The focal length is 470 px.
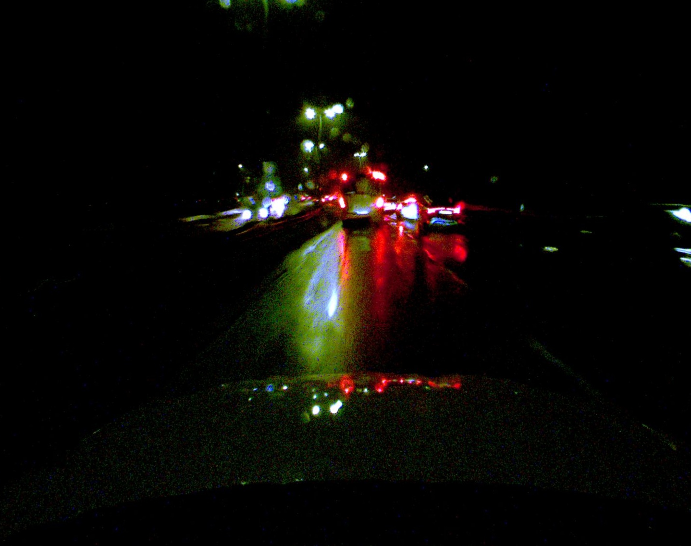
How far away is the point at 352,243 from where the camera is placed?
89.0 feet

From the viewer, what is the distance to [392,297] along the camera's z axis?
7.48m

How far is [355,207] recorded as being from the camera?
88.3 feet

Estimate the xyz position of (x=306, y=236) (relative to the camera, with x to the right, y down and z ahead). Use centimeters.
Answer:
(-160, -147, 1931)

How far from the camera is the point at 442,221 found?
20.6 meters

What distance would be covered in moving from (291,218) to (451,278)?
41.8 feet

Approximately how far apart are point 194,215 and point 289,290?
3518 centimetres

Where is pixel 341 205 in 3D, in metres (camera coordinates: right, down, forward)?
(-0.20, -3.83, 26.95)

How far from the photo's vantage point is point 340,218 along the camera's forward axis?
2703 centimetres

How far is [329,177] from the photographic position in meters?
32.9

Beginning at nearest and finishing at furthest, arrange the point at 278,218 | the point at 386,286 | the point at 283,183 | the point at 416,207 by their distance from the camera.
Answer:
the point at 386,286
the point at 283,183
the point at 278,218
the point at 416,207

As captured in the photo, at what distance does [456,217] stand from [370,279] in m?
12.7

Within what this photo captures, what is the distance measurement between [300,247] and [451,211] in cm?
850

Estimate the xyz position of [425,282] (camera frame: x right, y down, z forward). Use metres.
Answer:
(1.49, 0.17, 8.77)

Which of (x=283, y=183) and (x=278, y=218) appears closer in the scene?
(x=283, y=183)

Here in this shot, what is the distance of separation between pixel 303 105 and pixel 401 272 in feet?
31.6

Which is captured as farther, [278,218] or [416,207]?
[416,207]

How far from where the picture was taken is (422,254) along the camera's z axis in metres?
12.8

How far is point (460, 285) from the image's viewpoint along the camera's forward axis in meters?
8.32

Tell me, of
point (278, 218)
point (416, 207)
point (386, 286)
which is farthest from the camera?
point (416, 207)

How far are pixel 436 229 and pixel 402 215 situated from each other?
13.1 m

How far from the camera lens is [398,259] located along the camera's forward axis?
12008 millimetres
